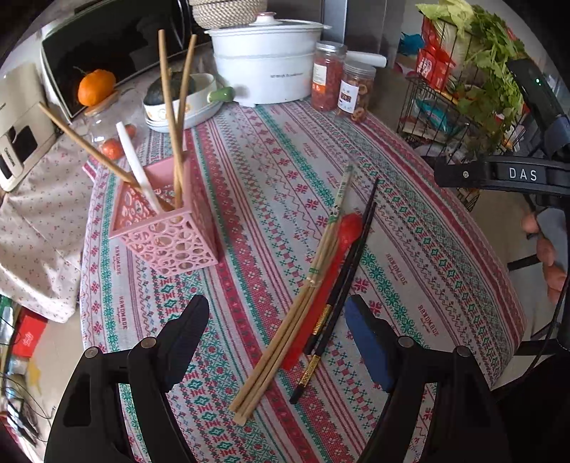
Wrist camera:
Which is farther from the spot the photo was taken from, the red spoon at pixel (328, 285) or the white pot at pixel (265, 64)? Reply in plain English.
Of the red spoon at pixel (328, 285) and the white pot at pixel (265, 64), the more distant from the viewpoint is the white pot.

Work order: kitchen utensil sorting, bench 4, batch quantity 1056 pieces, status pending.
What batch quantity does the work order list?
1056 pieces

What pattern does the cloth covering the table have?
It has stripes filled with small repeating floral-looking motifs.

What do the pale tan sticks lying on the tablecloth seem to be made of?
Wood or bamboo

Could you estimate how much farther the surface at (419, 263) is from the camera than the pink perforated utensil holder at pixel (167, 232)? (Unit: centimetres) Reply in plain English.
Along the optical axis, the surface at (419, 263) is offset behind the pink perforated utensil holder at pixel (167, 232) by 6 cm.

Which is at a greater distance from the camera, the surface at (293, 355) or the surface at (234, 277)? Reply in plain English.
Between the surface at (293, 355) and the surface at (234, 277), the more distant from the lens is the surface at (234, 277).

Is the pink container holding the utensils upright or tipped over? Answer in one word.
Upright

